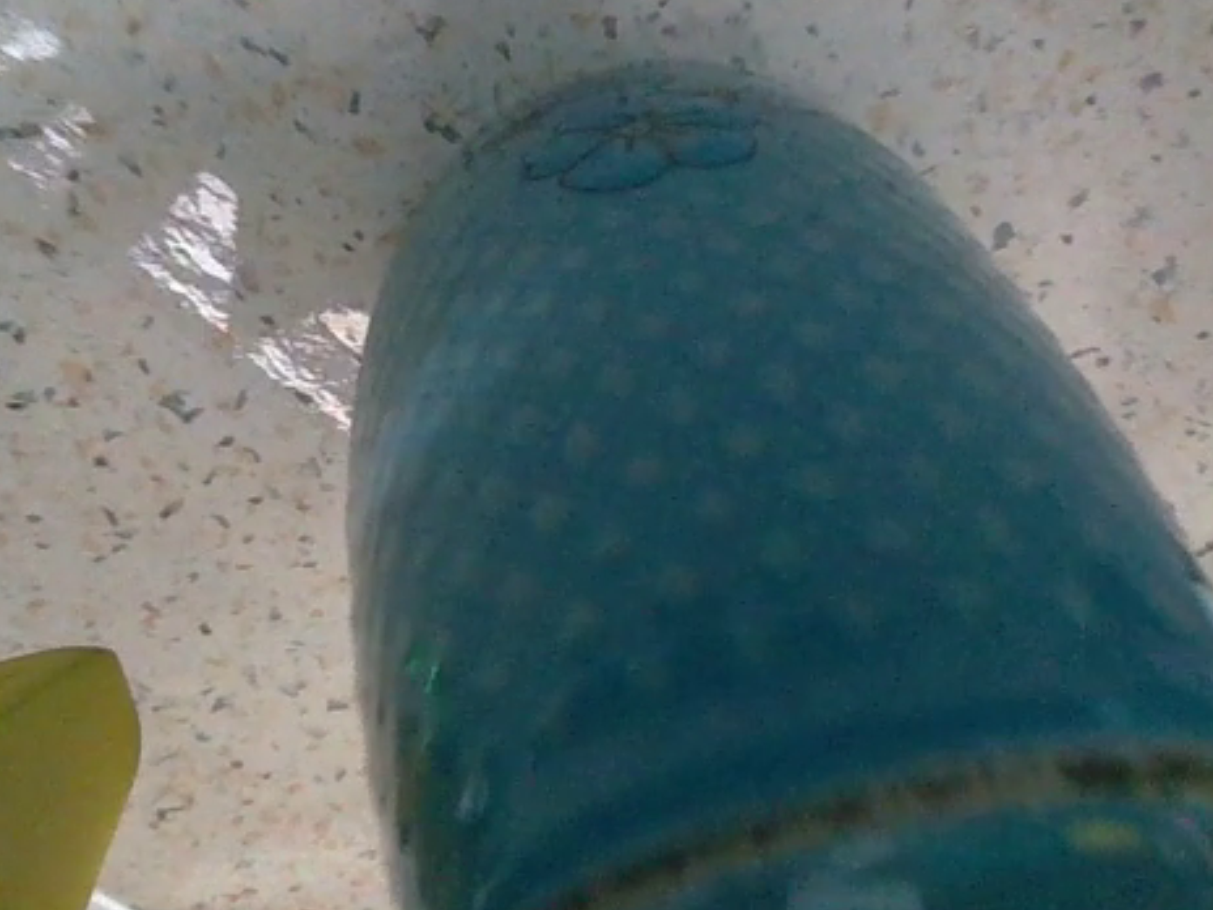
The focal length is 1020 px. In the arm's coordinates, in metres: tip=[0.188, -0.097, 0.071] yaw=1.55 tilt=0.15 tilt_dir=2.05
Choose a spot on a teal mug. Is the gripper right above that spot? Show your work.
Teal mug: pixel (775, 547)
Going straight down, the gripper lands at: (581, 398)
Offset right in the image ≈ 0.006 m
Offset up in the image ≈ 0.034 m, after correcting for the viewing angle (in raw pixels, the point is below the landing spot)
Image right, in the arm's axes = (cos(yaw), sin(yaw)) = (cos(1.55), sin(1.55)) = (0.021, 1.000)
Image up, in the arm's axes = (-sin(yaw), cos(yaw)) = (-1.000, 0.021)
Move = offset right × image right + offset up × image up = 0.006 × (0.021, 1.000) + 0.034 × (-1.000, 0.021) = (-0.034, 0.007) m
Goal = tip + move = (0.188, -0.097) + (-0.034, 0.007) = (0.154, -0.090) m
Distance to move = √((-0.034)² + 0.007²) = 0.035 m
Lined up (within 0.02 m)? 0.035 ≥ 0.02, so no
